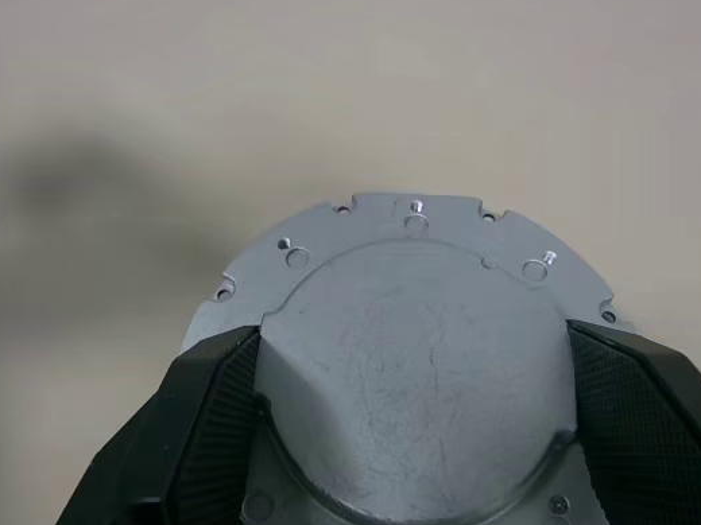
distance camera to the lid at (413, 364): 0.093 m
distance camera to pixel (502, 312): 0.098 m
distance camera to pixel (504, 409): 0.089 m
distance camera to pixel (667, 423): 0.066 m
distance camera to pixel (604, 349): 0.082 m
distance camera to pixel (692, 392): 0.068 m
